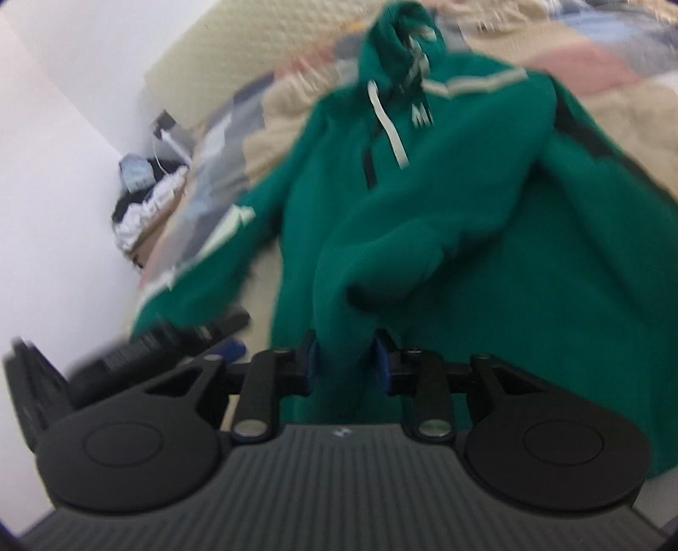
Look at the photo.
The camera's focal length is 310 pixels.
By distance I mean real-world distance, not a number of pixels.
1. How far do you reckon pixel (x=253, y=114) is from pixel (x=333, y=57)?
0.288 meters
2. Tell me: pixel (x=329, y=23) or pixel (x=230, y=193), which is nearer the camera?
pixel (x=230, y=193)
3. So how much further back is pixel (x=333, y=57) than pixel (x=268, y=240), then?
0.181 meters
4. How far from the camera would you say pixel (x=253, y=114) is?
0.805 meters
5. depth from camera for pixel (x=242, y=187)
0.702 meters
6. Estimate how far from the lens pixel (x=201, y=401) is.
0.063 meters
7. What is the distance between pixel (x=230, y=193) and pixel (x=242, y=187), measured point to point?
0.041 meters
